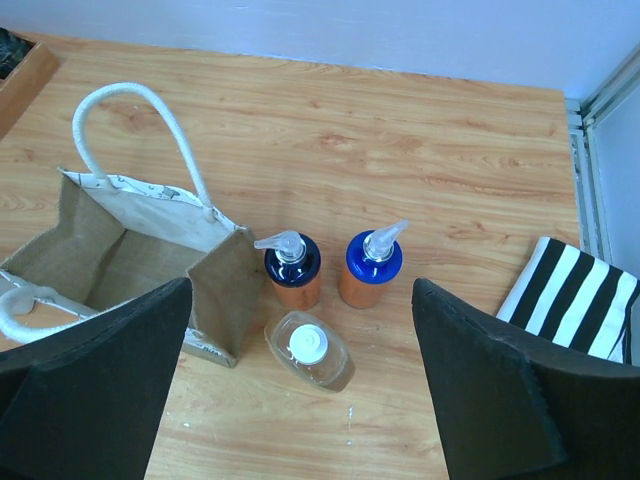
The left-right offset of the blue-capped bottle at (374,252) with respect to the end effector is 5.8 centimeters to the right.
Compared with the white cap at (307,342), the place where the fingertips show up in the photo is higher.
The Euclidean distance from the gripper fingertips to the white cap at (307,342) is 16.5 centimeters.
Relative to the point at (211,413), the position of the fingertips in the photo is higher.
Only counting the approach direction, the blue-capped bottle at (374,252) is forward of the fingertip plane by 13.6 centimeters.
